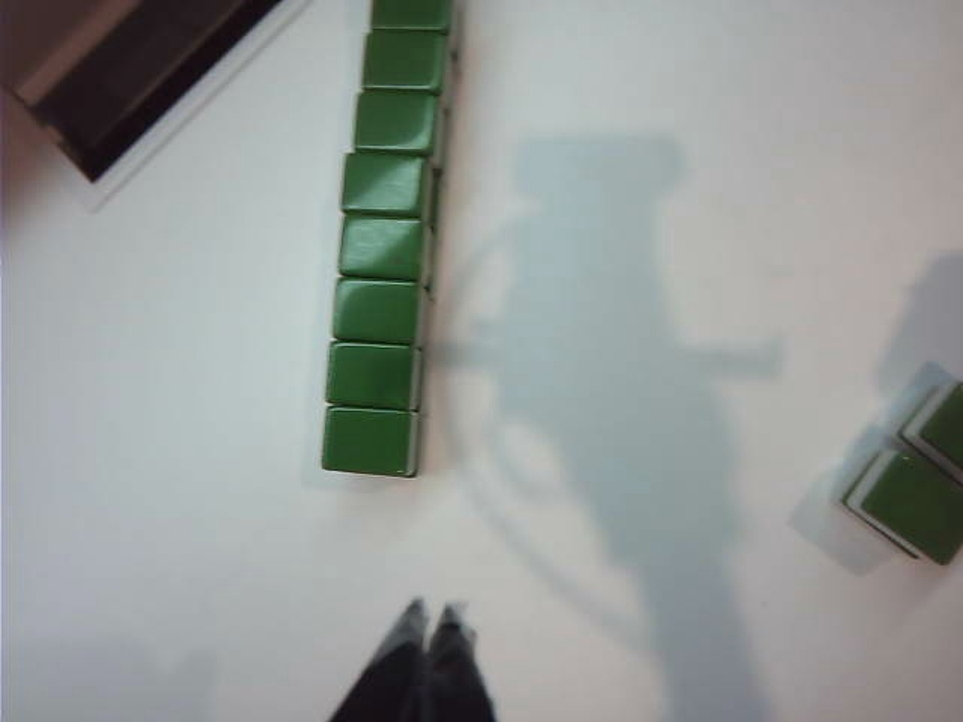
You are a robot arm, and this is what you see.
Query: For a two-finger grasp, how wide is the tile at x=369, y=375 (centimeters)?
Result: 3.1 centimeters
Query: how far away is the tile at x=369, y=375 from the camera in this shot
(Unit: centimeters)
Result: 34.4 centimeters
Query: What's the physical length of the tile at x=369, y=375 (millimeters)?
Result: 46 millimeters
